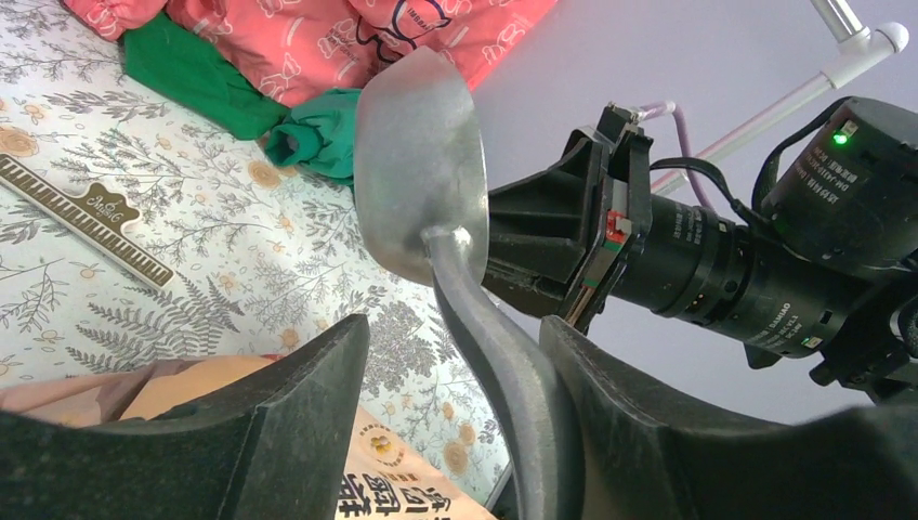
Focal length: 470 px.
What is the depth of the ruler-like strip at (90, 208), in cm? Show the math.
Physical size ≈ 4.3 cm
Edge pixels: (74, 233), (105, 188)
Apparent size = sqrt((105 - 74)^2 + (233 - 188)^2) = 55 px
Depth = focal length * physical size / apparent size = 470 * 4.3 / 55 = 36.7 cm
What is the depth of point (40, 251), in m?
0.343
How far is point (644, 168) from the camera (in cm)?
22.9
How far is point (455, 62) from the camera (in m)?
0.698
